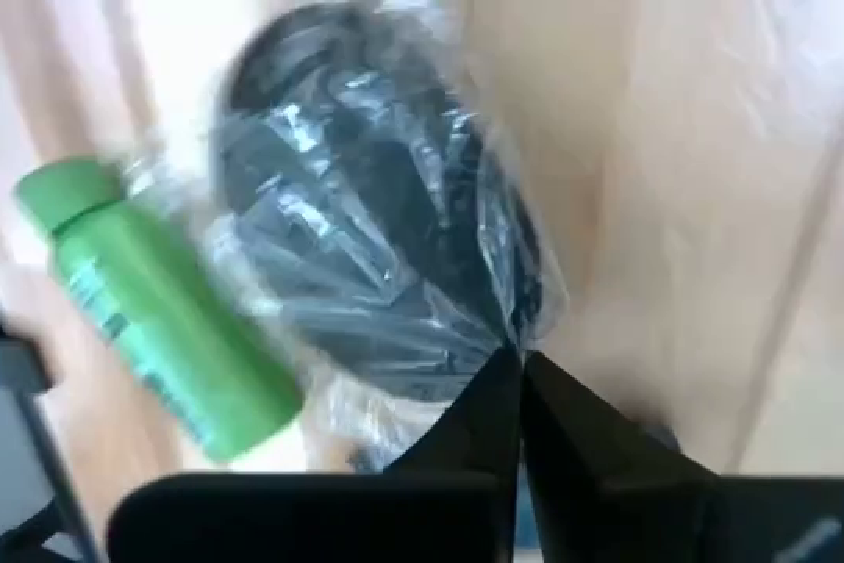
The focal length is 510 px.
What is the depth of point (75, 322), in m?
0.195
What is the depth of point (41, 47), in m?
0.146
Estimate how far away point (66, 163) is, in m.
0.140
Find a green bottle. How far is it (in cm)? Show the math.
Position in the image: (197, 354)
Endpoints: (47, 165), (266, 438)
Apparent size = √((266 - 47)² + (438 - 165)²) = 350 px
Real size ≈ 9.6 cm
Distance = focal length × real size / apparent size = 510 × 9.6 / 350 = 14.0 cm
